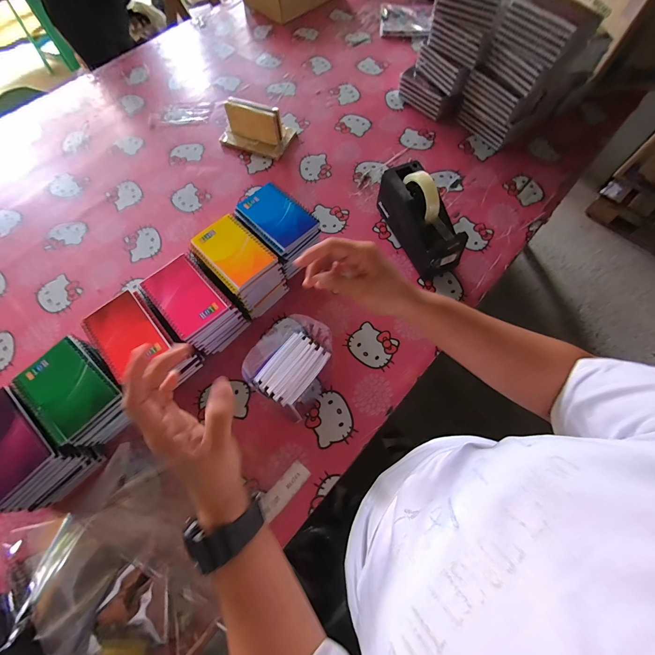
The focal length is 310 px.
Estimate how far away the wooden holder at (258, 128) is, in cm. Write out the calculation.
Opposite edges: (226, 114), (297, 134)
Real span: about 17.1 cm
Apparent span = sqrt((297 - 226)^2 + (134 - 114)^2) = 74 px
Distance from the camera = focal length * real span / apparent span = 310 * 17.1 / 74 = 71.6 cm
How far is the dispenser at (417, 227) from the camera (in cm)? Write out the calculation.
Opposite edges: (389, 168), (451, 270)
Real span: about 22.2 cm
Apparent span = sqrt((451 - 389)^2 + (270 - 168)^2) = 119 px
Distance from the camera = focal length * real span / apparent span = 310 * 22.2 / 119 = 57.8 cm
